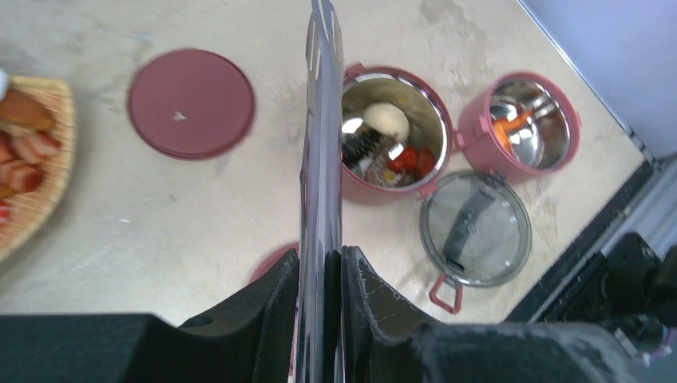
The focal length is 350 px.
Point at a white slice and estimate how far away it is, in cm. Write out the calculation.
Location: (384, 116)
Endpoints: (367, 107), (409, 132)
Span in pixels = √((409 - 367)² + (132 - 107)²) = 49 px
Actual span ≈ 5.9 cm
Distance from the camera = focal length · actual span / span in pixels = 350 · 5.9 / 49 = 42.1 cm
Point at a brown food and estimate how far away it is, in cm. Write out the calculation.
Location: (24, 112)
Endpoints: (22, 125), (33, 99)
Span in pixels = √((33 - 22)² + (125 - 99)²) = 28 px
Actual span ≈ 2.9 cm
Distance from the camera = focal length · actual span / span in pixels = 350 · 2.9 / 28 = 36.2 cm
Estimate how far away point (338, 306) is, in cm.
12.6
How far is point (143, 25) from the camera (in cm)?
42.4
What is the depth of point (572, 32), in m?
0.61
